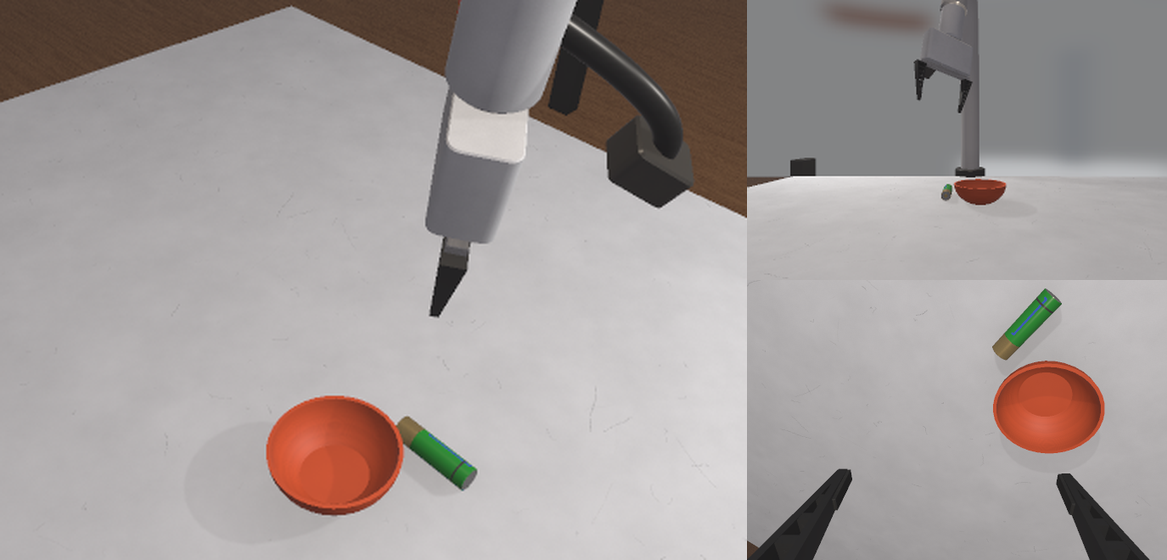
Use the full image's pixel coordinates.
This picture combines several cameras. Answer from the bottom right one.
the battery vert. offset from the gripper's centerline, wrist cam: up 3.0 centimetres
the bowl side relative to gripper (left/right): right
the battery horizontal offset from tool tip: right 5.7 centimetres
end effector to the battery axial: 14.3 centimetres
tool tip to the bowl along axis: 15.8 centimetres
